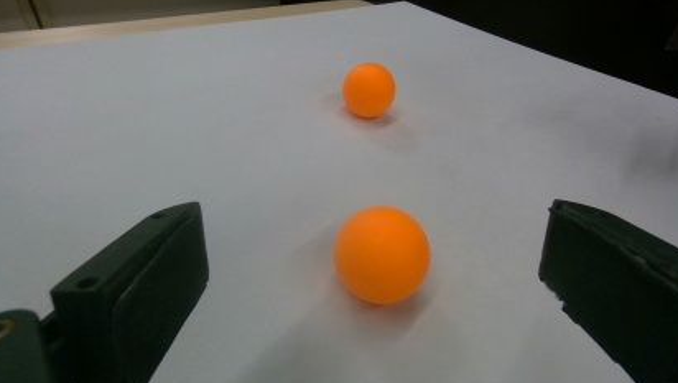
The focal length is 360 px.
Estimate the camera's range to the surface at (193, 28). Give it in centimeters. Return JSON. Answer: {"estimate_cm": 35.4}
Given 4 centimeters, is the surface at (570, 235) nearer the camera than that? Return JSON. Answer: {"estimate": false}
The surface at (18, 110) or the surface at (48, 168): which one is farther away from the camera? Return JSON. Answer: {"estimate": "surface at (18, 110)"}
